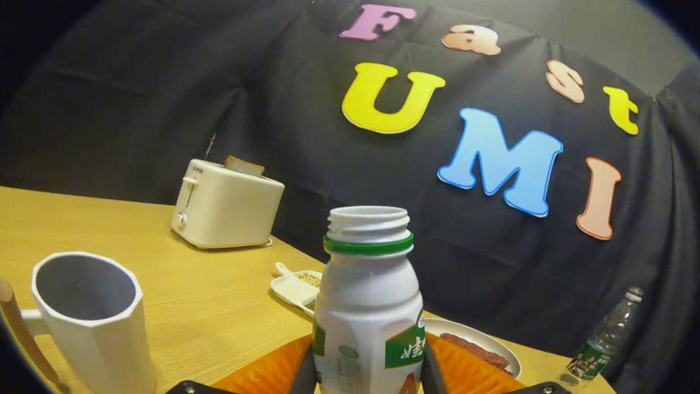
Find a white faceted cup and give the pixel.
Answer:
[91, 326]

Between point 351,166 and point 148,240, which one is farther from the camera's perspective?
point 351,166

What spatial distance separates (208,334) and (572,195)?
944mm

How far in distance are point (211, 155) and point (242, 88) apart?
386mm

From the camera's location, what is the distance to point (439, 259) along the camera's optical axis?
0.72 meters

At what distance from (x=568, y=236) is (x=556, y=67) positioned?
78.0 cm

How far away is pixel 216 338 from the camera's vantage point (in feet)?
0.74

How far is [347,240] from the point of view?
10.2cm

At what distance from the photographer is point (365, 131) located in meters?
0.88

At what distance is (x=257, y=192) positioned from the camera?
0.55m

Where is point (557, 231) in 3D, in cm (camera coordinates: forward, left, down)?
(61.1, -61.2, 9.3)

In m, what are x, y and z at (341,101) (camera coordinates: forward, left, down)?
(0.936, 0.038, -0.411)

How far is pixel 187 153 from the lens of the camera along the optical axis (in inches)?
38.80

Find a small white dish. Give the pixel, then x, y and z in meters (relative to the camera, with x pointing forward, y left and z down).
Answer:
(297, 285), at (0.412, 0.089, 0.165)

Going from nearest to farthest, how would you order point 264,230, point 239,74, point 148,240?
point 148,240, point 264,230, point 239,74

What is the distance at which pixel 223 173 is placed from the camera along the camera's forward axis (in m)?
0.46

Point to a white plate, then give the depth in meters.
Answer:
[490, 344], 0.344 meters

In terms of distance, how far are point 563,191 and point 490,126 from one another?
33.0 cm

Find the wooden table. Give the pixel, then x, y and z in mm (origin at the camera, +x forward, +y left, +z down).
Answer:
(203, 309), at (273, 191, 155)

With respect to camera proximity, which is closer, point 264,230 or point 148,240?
point 148,240

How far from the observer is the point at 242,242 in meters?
0.54

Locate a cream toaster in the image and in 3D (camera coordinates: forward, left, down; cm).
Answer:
(226, 205), at (47.9, 24.1, 1.3)

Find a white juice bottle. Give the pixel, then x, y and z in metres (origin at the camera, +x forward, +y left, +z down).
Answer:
[367, 334], at (0.091, -0.006, 0.061)
